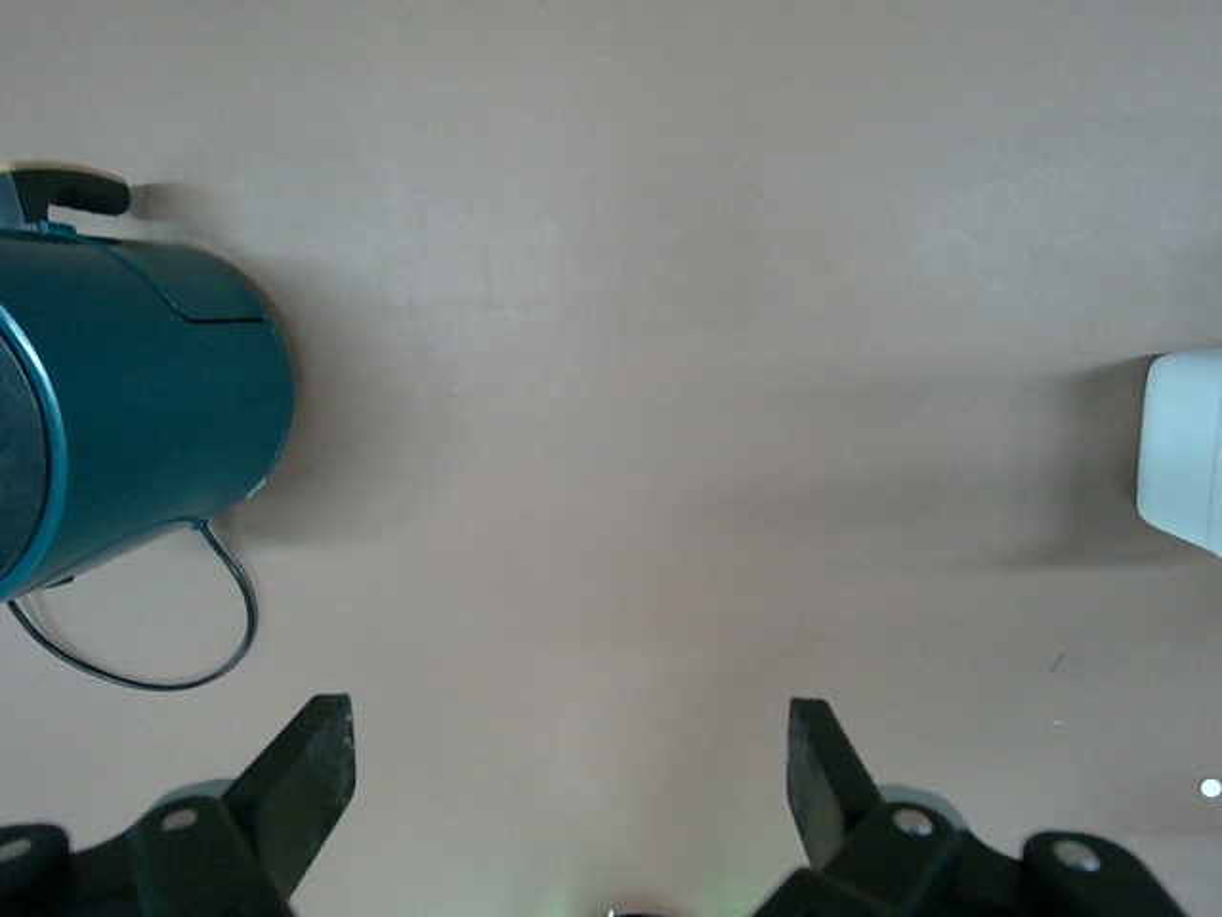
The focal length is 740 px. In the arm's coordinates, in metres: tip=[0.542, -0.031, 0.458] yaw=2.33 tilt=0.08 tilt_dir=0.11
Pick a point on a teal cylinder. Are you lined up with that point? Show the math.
Teal cylinder: pixel (146, 377)
Spot straight below the gripper: (630, 458)
Error right in the picture: about -0.279 m
Error up in the picture: about 0.080 m
Picture right, in the arm's axes = (cos(yaw), sin(yaw)) = (cos(2.33), sin(2.33)) = (-0.688, 0.725)
Picture up, in the arm's axes = (-sin(yaw), cos(yaw)) = (-0.725, -0.688)
Move = error right * picture right + error up * picture up = -0.279 * (-0.688, 0.725) + 0.080 * (-0.725, -0.688) = (0.134, -0.257) m
Target = tip + move = (0.542, -0.031) + (0.134, -0.257) = (0.676, -0.288) m
Length of the move = sqrt(0.134^2 + (-0.257)^2) = 0.290 m
Lined up (within 0.02 m)? 0.290 >= 0.02, so no
